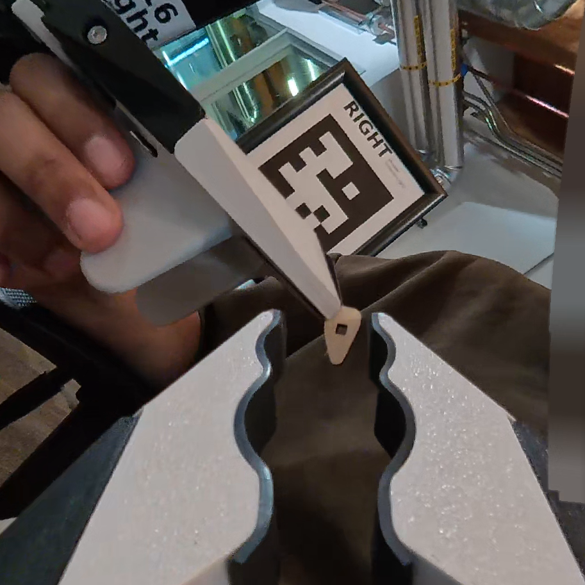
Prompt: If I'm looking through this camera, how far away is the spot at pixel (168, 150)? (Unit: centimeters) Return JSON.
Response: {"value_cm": 15.5}

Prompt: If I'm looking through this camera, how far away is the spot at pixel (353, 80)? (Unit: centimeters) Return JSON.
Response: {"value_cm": 79.7}

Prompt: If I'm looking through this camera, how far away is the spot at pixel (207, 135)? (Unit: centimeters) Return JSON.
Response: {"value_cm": 15.4}

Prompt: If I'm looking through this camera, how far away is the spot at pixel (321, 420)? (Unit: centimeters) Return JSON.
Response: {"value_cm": 30.3}

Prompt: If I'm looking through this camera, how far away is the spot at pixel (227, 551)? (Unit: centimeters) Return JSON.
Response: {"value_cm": 6.6}

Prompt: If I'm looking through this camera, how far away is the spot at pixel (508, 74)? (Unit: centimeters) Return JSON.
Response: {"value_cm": 334.3}

